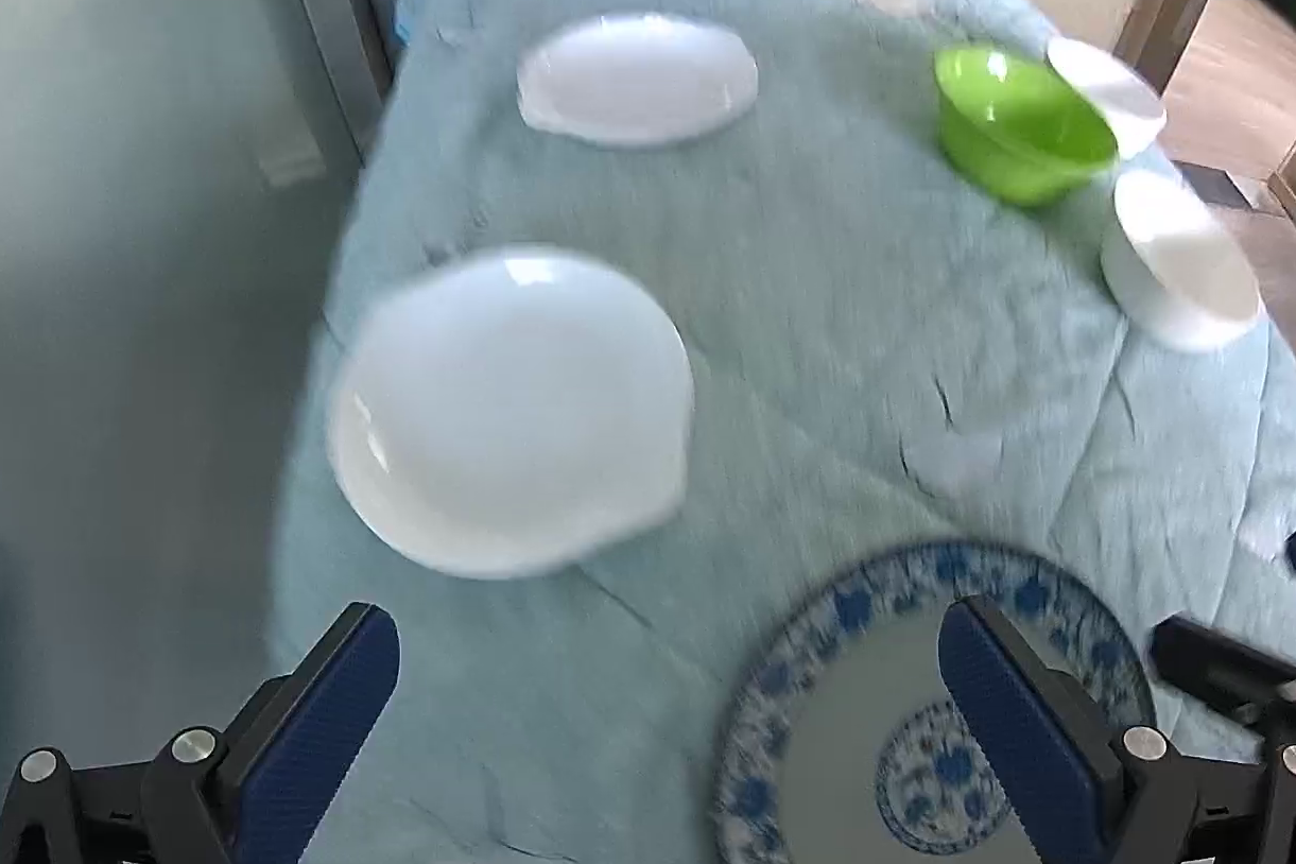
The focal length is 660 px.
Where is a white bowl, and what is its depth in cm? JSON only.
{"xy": [1121, 94], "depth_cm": 35.1}
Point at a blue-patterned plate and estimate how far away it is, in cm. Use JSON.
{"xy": [903, 833], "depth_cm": 19.2}
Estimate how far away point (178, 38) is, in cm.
48.6
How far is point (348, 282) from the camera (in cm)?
29.8
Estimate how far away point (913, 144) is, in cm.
35.2
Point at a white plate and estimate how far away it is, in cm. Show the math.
Location: (514, 397)
Endpoints: (339, 481), (682, 344)
Span in pixels = √((682 - 339)² + (481 - 344)²) = 369 px
Real span ≈ 15.4 cm
Depth = focal length · real span / span in pixels = 660 · 15.4 / 369 = 27.5 cm
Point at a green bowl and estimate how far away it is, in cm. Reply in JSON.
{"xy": [1044, 119], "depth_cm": 33.6}
